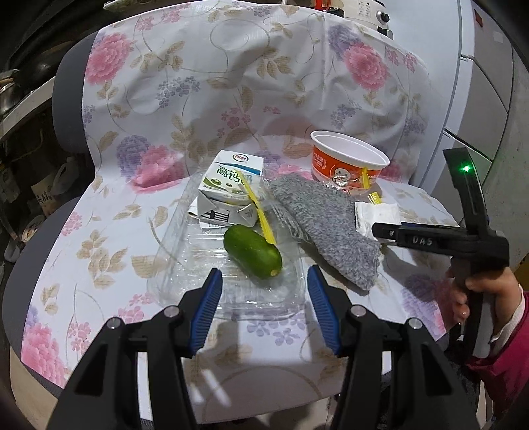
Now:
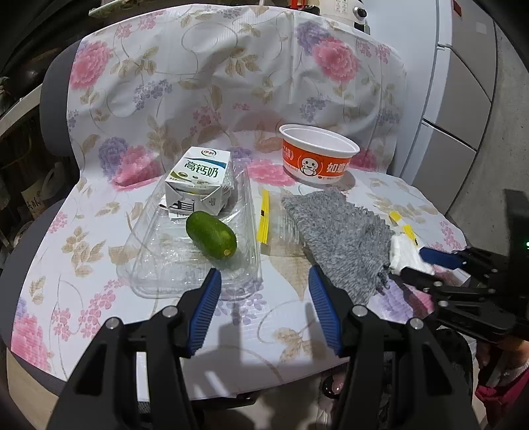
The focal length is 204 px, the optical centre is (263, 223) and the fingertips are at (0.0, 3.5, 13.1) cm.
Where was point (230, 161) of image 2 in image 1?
[263, 168]
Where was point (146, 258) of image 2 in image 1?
[178, 272]
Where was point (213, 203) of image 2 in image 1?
[250, 215]
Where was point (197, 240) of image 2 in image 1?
[237, 257]
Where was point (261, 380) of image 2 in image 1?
[301, 397]
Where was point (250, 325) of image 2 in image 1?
[293, 345]
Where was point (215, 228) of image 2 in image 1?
[261, 247]
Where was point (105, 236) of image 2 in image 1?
[127, 244]
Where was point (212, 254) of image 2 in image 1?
[257, 273]
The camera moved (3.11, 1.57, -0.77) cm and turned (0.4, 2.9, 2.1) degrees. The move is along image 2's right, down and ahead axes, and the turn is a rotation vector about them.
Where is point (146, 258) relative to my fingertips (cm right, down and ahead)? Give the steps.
Same point in image 1: (178, 272)
Lens distortion: too large to triangulate
Depth by eye ~ 18.7 cm
Right of the camera ~ -12.3 cm
Down from the camera ~ 3.7 cm
Offset = (right, down, depth) - fingertips = (-12.3, 3.7, 18.7) - (0.0, 3.5, 13.1) = (-12.3, 0.2, 5.6) cm
Between the fingers? no
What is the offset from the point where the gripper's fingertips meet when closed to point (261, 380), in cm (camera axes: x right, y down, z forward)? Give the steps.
Same point in image 1: (301, 397)
Lens distortion: too large to triangulate
Depth by eye ~ 12.2 cm
Right of the camera ~ -0.2 cm
Down from the camera ~ 12.0 cm
Offset = (right, down, depth) - fingertips = (-0.2, 12.0, 12.2) - (0.0, 3.5, 13.1) = (-0.2, 8.5, -0.9) cm
Between the fingers? no
